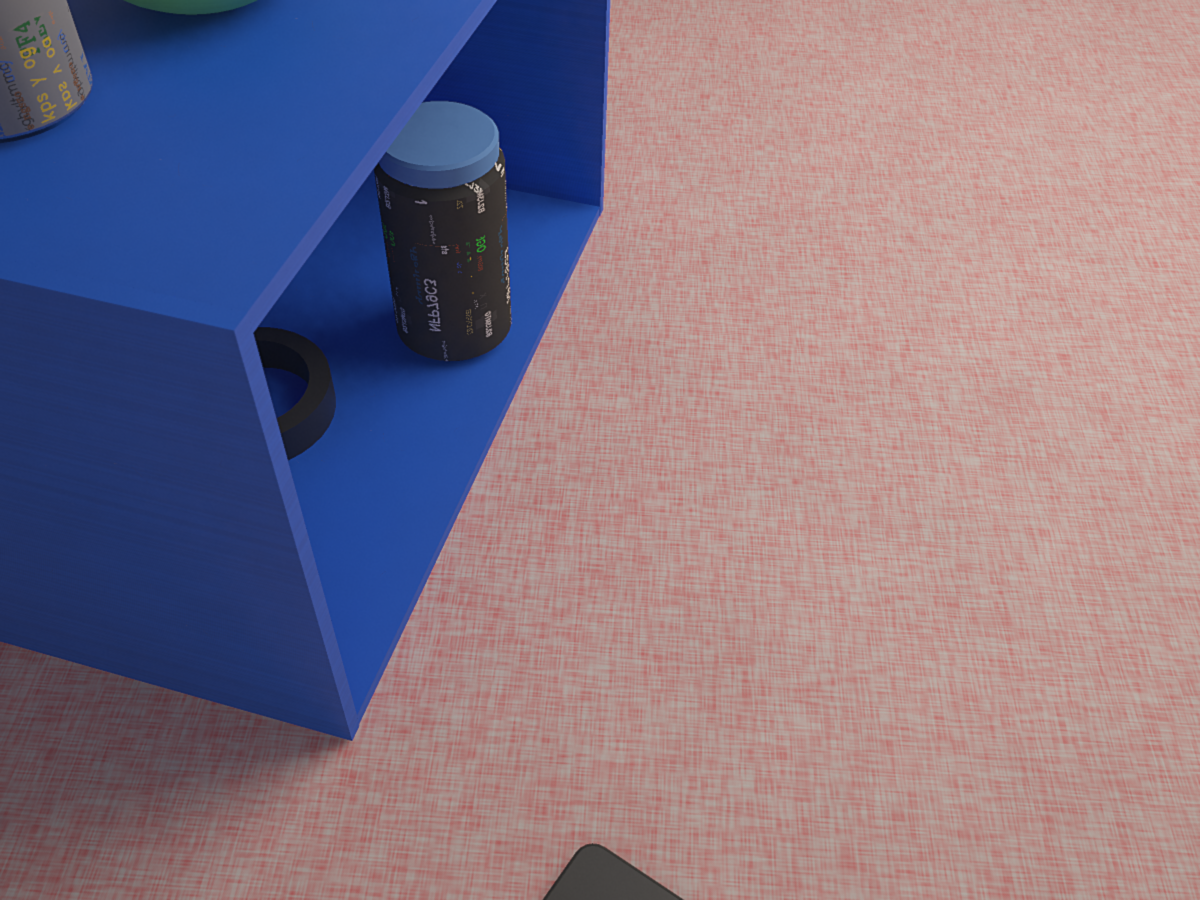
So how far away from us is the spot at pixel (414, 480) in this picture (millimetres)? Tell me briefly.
It's about 668 millimetres away.
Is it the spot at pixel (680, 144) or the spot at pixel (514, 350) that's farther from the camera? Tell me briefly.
The spot at pixel (680, 144) is the more distant one.
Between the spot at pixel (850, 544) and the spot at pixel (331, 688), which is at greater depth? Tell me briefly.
The spot at pixel (850, 544), it's more distant.
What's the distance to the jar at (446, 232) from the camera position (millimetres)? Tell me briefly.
652 millimetres.
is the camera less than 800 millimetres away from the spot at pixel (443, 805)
yes
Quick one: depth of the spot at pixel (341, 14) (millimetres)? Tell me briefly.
I'd say 499 millimetres.
